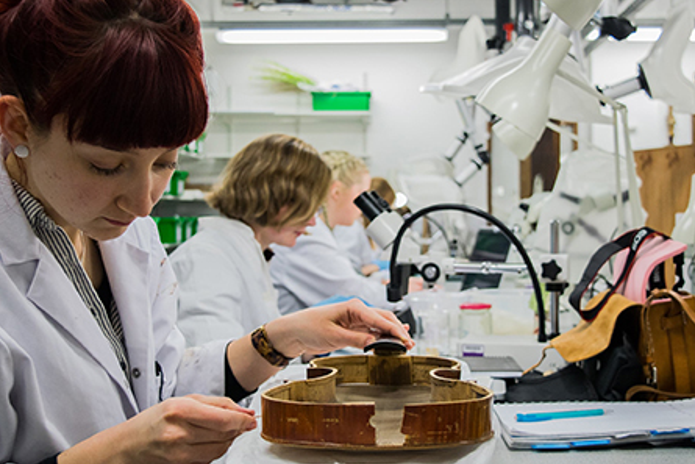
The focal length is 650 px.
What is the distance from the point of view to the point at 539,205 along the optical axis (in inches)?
129

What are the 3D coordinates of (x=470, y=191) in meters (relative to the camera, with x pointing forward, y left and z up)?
(7.37, -1.40, 0.46)

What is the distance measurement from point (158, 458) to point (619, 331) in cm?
106

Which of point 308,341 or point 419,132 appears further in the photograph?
point 419,132

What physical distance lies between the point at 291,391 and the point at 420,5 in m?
6.83

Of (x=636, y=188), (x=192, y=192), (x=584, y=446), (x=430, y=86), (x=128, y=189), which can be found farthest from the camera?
(x=192, y=192)

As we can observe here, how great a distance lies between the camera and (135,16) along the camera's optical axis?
2.91ft

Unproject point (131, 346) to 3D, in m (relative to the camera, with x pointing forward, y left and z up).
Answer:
(1.10, 0.37, -0.19)

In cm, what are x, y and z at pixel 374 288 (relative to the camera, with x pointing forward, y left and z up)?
(302, -12, -26)

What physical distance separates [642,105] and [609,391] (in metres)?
6.11

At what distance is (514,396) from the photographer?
1.44 metres

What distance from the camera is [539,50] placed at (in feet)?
4.87

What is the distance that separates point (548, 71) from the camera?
1477 millimetres

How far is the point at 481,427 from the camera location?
2.48 ft

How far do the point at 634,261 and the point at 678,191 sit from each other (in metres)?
2.76

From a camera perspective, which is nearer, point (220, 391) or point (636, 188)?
point (220, 391)

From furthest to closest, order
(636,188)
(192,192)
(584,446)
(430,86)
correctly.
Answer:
(192,192), (430,86), (636,188), (584,446)

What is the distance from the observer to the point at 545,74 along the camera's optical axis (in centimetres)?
148

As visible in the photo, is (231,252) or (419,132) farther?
(419,132)

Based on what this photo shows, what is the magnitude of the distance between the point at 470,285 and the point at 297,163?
165cm

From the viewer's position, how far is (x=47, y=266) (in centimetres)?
94

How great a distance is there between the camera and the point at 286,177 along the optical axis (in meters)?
2.16

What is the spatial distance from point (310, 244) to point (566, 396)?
166 cm
